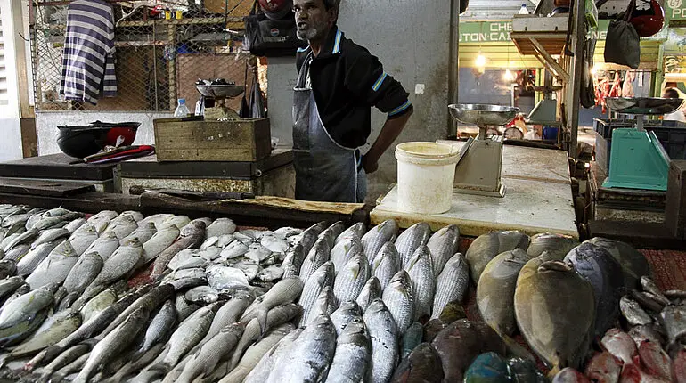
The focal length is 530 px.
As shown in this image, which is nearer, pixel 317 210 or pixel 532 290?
pixel 532 290

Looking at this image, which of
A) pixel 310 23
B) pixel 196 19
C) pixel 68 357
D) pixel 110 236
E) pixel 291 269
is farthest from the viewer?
pixel 196 19

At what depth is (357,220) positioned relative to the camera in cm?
291

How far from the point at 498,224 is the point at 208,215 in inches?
67.0

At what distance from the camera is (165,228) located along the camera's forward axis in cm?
298

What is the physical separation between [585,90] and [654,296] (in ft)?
14.9

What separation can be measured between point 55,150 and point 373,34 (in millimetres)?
7003

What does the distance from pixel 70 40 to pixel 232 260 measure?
8.30 m

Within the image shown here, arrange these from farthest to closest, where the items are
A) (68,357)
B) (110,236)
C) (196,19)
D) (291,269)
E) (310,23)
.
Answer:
(196,19) → (310,23) → (110,236) → (291,269) → (68,357)

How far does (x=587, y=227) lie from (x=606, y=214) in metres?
2.63

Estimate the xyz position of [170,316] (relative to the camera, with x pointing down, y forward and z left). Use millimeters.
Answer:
(487, 2066, 670)

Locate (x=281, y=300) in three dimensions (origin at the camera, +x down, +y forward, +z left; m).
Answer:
(0.44, 2.12, 0.25)

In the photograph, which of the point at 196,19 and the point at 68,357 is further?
the point at 196,19

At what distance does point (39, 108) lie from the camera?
33.2 feet

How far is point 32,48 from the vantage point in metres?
9.79

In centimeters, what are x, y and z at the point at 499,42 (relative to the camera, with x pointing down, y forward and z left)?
(-392, 1395, -411)

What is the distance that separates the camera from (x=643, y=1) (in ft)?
23.8

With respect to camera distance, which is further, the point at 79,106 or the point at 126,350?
the point at 79,106

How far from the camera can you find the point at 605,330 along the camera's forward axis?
1803 mm

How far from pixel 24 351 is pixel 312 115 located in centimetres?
254

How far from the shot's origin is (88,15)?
8.98 metres

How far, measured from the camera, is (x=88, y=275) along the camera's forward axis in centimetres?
248

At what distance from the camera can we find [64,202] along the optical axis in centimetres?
361
